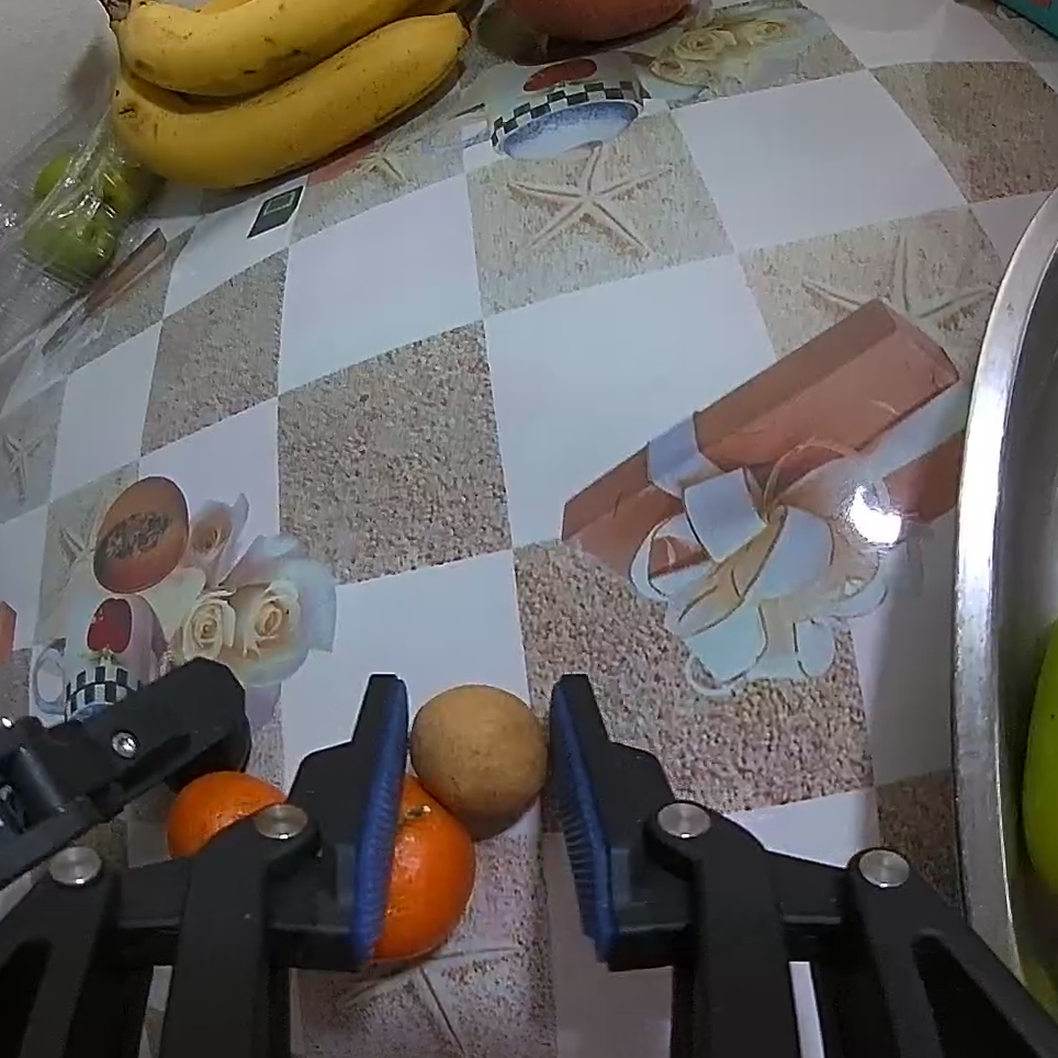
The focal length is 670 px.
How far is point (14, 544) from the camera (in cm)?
24.7
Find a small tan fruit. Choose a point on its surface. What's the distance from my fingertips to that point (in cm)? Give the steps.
Where the fingertips would meet: pixel (476, 708), depth ≈ 12.9 cm
Small tan fruit: pixel (476, 740), depth ≈ 11.5 cm
Ahead = object depth - fingertip depth = 11.5 - 12.9 = -1.4 cm
Right of the fingertips ≈ 0.0 cm
Down from the fingertips ≈ 0.2 cm
Straight-line distance = √(ahead² + right² + down²) = √((-1.4)² + 0.0² + 0.2²) = 1.4 cm
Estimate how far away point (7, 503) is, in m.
0.260
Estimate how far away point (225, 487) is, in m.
0.193
